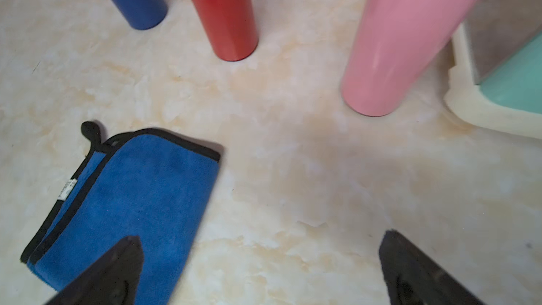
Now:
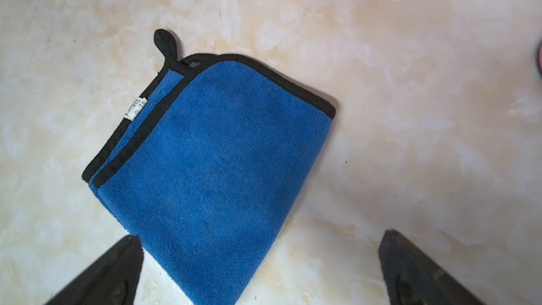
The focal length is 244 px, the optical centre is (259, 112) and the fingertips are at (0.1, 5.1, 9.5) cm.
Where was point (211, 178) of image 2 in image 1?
[130, 229]
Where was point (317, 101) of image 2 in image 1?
[205, 150]
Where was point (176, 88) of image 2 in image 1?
[100, 165]
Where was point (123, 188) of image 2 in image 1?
[58, 259]
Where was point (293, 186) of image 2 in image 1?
[192, 217]
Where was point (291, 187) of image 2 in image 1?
[190, 219]
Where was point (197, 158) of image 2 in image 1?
[120, 216]
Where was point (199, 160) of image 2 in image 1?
[121, 217]
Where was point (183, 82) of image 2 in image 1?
[105, 159]
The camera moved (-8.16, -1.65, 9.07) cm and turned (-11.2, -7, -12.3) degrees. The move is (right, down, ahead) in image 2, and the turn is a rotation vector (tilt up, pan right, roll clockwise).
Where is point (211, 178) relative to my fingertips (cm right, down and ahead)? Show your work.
Same point in image 1: (130, 229)
Lens distortion: small
With the camera's turn undone = (130, 229) rotated by (11.2, 7, 12.3) degrees = (158, 147)
Parallax in x = 158 - 211 = -53 px
Pixels from centre = 158 - 259 = -101 px
Depth = (focal length * move right - pixels from centre * move ahead) / parallax = (244 * (-8.16) - (-101) * 9.07) / (-53) = (-1991.04 - (-916.07)) / (-53) = -1074.97 / (-53) = 20.3 cm
Right of the camera: about -4.0 cm
Down from the camera: about 5.1 cm
Offset = (right, down, depth) - fingertips = (-4.0, 5.1, 20.3) - (0.1, 5.1, 9.5) = (-4.1, 0.0, 10.8) cm
If I closed now, would that point be between the fingertips? no
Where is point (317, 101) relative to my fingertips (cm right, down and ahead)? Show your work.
Same point in image 1: (205, 150)
Lens distortion: small
With the camera's turn undone = (205, 150) rotated by (11.2, 7, 12.3) degrees = (234, 93)
Parallax in x = 234 - 317 = -83 px
Pixels from centre = 234 - 259 = -25 px
Depth = (focal length * move right - pixels from centre * move ahead) / parallax = (244 * (-8.16) - (-25) * 9.07) / (-83) = (-1991.04 - (-226.75)) / (-83) = -1764.29 / (-83) = 21.3 cm
Right of the camera = (x - centre x) * depth / focal length = (317 - 259) * 21.3 / 244 = 5.1 cm
Down from the camera = (y - centre y) * depth / focal length = (101 - 112) * 21.3 / 244 = -1.0 cm
Offset = (right, down, depth) - fingertips = (5.1, -1.0, 21.3) - (0.1, 5.1, 9.5) = (5.0, -6.1, 11.8) cm
If I closed now, would that point be between the fingertips? no
